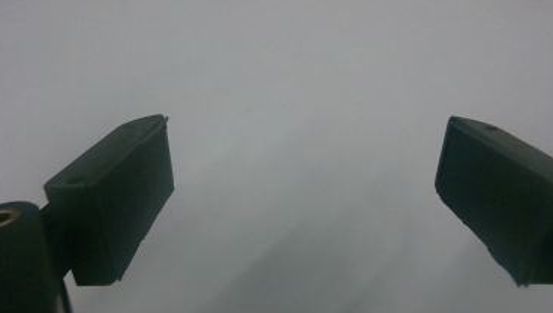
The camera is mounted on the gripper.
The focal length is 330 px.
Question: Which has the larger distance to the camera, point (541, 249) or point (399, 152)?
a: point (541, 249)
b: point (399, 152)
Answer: b

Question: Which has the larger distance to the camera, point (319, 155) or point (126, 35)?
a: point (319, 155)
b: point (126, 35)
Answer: b

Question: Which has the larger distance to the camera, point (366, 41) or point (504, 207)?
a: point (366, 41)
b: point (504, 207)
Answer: a

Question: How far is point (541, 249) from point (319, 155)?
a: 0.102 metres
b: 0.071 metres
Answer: a

